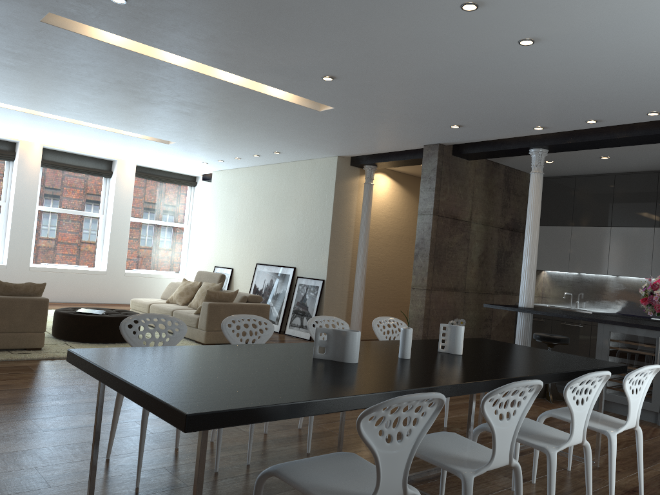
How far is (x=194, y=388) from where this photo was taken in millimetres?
2141

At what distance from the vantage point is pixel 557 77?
484 cm

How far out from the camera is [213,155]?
10290 millimetres

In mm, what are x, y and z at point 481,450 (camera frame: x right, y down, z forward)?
(709, 949, 2669)

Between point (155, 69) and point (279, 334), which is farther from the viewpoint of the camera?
point (279, 334)

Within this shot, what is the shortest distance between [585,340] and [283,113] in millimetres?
5347

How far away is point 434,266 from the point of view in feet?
25.3

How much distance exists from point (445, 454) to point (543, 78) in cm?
360

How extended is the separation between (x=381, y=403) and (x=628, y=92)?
447cm

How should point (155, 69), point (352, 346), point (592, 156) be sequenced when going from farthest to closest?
point (592, 156) > point (155, 69) > point (352, 346)

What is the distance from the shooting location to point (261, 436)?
3987mm

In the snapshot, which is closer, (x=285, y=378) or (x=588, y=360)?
(x=285, y=378)

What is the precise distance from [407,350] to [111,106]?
224 inches

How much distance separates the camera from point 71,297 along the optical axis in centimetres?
1139

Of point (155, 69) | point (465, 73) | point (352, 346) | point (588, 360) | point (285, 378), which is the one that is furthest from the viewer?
point (155, 69)

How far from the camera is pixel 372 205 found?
9799mm

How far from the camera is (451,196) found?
25.9 ft

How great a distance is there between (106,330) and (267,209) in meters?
4.31

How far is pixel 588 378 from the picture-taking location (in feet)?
9.12

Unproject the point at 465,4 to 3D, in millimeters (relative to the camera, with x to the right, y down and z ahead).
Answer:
(875, -1565, 3685)

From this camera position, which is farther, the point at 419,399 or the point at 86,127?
the point at 86,127

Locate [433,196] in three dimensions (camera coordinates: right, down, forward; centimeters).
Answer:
(139, -69, 767)

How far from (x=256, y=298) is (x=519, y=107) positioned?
4.44 metres
